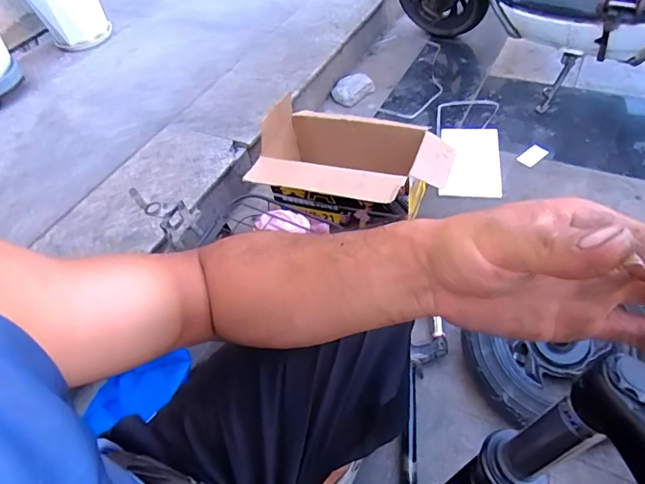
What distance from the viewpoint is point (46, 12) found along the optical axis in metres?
1.774

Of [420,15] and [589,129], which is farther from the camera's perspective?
[420,15]

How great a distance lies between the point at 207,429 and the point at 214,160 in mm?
936

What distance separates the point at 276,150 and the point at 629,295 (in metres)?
1.071

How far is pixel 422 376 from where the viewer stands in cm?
92.0

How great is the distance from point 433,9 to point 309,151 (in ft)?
3.040

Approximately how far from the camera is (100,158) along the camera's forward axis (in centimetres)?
135.1

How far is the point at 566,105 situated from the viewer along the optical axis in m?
1.406

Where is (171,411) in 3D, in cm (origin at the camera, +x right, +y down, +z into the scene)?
(-16.9, 19.1, 51.2)

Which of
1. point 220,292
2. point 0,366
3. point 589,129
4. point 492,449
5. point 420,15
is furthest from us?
point 420,15

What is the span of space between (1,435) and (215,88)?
1.438 m

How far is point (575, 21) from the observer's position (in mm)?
1311

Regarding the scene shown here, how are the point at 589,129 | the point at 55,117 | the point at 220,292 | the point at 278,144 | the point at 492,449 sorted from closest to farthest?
the point at 492,449 < the point at 220,292 < the point at 278,144 < the point at 589,129 < the point at 55,117

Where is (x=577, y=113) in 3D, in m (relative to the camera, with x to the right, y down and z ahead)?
(0.855, -0.430, 1.401)

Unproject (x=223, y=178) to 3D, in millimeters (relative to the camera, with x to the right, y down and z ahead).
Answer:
(-272, -177, 1251)

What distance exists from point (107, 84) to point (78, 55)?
0.365 metres

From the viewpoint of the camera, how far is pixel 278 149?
4.023ft

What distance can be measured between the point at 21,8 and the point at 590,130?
2.126 m

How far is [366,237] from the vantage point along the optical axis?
0.299m

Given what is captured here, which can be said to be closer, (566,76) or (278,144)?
(278,144)

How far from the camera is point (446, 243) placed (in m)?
0.231

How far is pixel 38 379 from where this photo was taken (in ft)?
0.832

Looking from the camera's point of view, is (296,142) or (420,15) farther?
(420,15)
